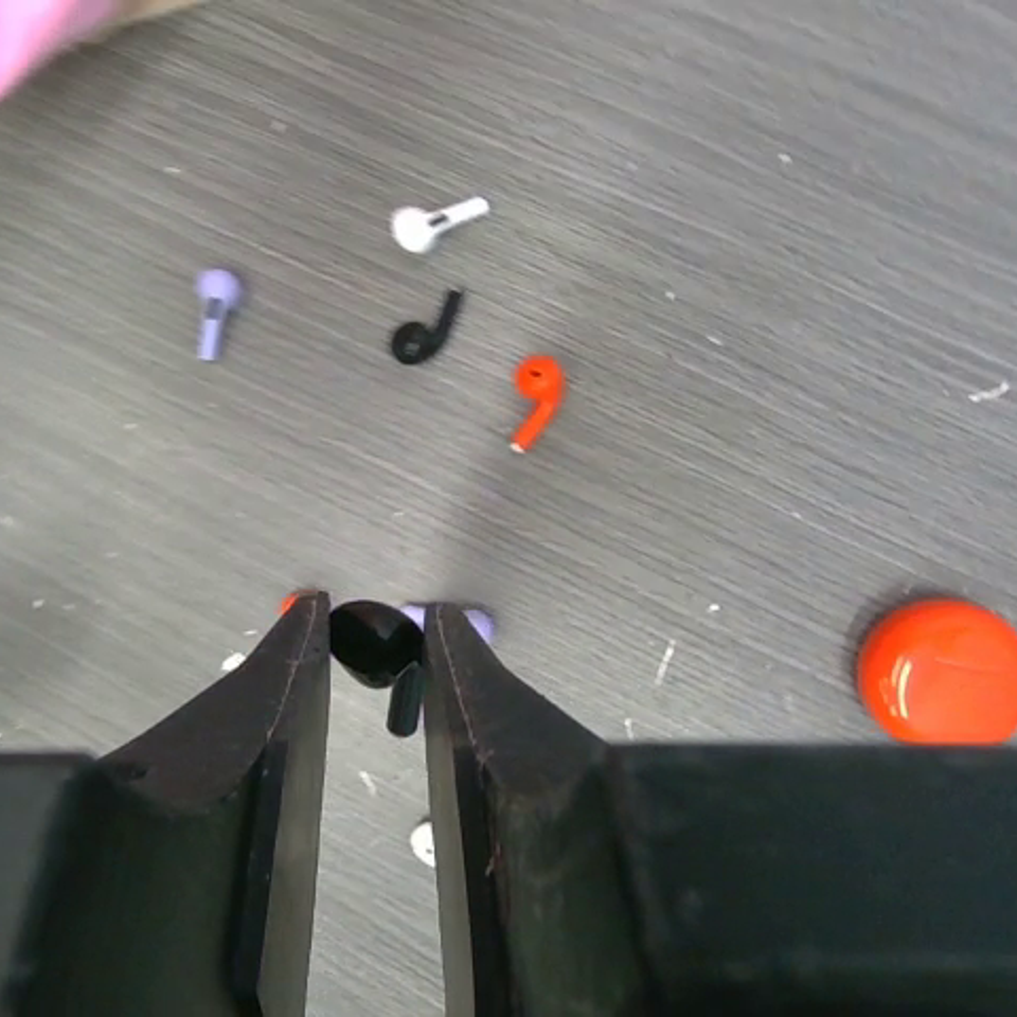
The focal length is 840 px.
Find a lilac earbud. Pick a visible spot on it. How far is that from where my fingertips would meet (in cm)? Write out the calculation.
Where the fingertips would meet: at (376, 618), depth ≈ 14.9 cm
Lilac earbud: at (219, 287), depth ≈ 29.4 cm
Forward = object depth − fingertip depth = 29.4 − 14.9 = 14.5 cm
Right of the fingertips ≈ -5.8 cm
Down from the fingertips ≈ -9.9 cm
Distance = √(forward² + right² + down²) = √(14.5² + (-5.8)² + (-9.9)²) = 18.5 cm
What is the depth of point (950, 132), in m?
0.268
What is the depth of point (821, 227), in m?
0.275
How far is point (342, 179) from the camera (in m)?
0.298
